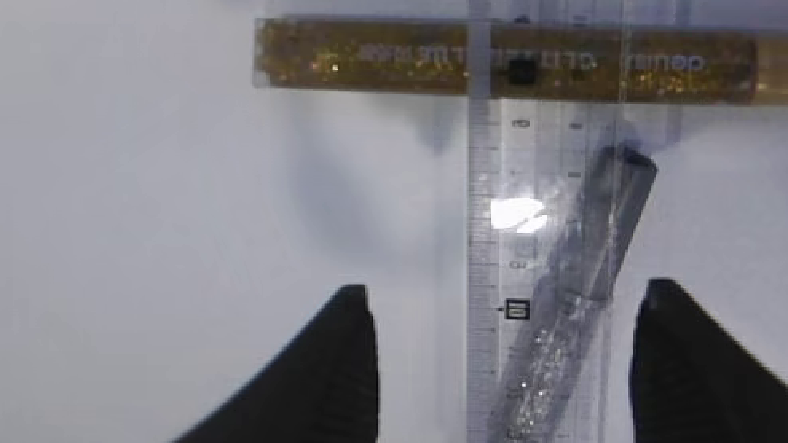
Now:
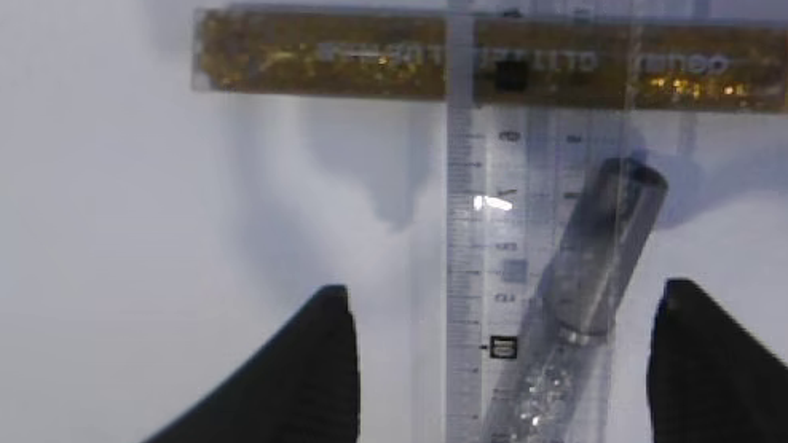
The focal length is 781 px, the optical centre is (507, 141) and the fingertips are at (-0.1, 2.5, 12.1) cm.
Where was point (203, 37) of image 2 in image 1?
[263, 41]
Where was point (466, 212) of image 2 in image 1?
[484, 189]
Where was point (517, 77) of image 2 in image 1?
[527, 74]
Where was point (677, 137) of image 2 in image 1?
[664, 125]
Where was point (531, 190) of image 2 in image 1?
[540, 170]
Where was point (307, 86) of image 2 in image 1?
[351, 83]
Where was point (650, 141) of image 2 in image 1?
[641, 129]
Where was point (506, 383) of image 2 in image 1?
[520, 342]
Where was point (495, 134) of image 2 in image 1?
[509, 122]
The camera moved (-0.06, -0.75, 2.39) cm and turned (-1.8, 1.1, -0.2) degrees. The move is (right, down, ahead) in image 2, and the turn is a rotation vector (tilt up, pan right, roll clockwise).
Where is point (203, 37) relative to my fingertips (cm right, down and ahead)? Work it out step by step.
In image 1: (263, 41)
Lens distortion: small
Without the rotation = (263, 41) rotated by (1.8, -1.1, 0.2) degrees = (246, 14)
Parallax in x = 246 − 203 = 43 px
Pixels from centre = 246 − 507 = -261 px
Depth = (focal length × move right − pixels from centre × move ahead) / parallax = (781 × (-0.06) − (-261) × 2.39) / 43 = (-46.86 − (-623.79)) / 43 = 576.93 / 43 = 13.4 cm
Right of the camera = (x − centre x) × depth / focal length = (203 − 507) × 13.4 / 781 = -5.2 cm
Down from the camera = (y − centre y) × depth / focal length = (37 − 141) × 13.4 / 781 = -1.8 cm
From the fingertips = (right, down, depth) − fingertips = (-5.2, -1.8, 13.4) − (-0.1, 2.5, 12.1) = (-5.1, -4.3, 1.3) cm
If I closed now, would that point be between the fingertips? no
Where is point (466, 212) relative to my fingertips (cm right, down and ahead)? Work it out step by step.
In image 1: (484, 189)
Lens distortion: small
Without the rotation = (484, 189) rotated by (1.8, -1.1, 0.2) degrees = (469, 164)
Parallax in y = 164 − 212 = -48 px
Pixels from centre = 164 − 141 = 23 px
Depth = (focal length × move down − pixels from centre × move ahead) / parallax = (781 × (-0.75) − 23 × 2.39) / (-48) = (-585.75 − 54.97) / (-48) = -640.72 / (-48) = 13.3 cm
Right of the camera = (x − centre x) × depth / focal length = (466 − 507) × 13.3 / 781 = -0.7 cm
Down from the camera = (y − centre y) × depth / focal length = (212 − 141) × 13.3 / 781 = 1.2 cm
From the fingertips = (right, down, depth) − fingertips = (-0.7, 1.2, 13.3) − (-0.1, 2.5, 12.1) = (-0.6, -1.3, 1.2) cm
If I closed now, would that point be between the fingertips? no
